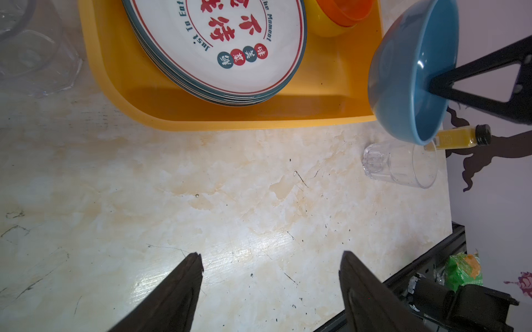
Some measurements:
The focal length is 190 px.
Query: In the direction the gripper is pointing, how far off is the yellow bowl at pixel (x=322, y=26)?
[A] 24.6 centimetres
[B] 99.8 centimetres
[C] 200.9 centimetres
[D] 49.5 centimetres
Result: A
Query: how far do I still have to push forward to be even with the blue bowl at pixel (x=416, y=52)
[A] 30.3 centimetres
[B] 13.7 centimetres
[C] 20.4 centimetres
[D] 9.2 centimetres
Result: D
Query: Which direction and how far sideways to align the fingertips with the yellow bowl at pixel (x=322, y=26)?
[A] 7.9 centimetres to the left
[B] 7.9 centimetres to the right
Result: B
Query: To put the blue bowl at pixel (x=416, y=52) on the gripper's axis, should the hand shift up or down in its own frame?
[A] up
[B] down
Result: A
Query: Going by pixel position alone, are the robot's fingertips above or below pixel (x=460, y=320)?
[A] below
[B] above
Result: B
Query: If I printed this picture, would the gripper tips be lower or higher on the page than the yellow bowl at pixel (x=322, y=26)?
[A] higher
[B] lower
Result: B
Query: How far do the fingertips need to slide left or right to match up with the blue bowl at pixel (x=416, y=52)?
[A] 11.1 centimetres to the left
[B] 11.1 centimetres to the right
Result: B
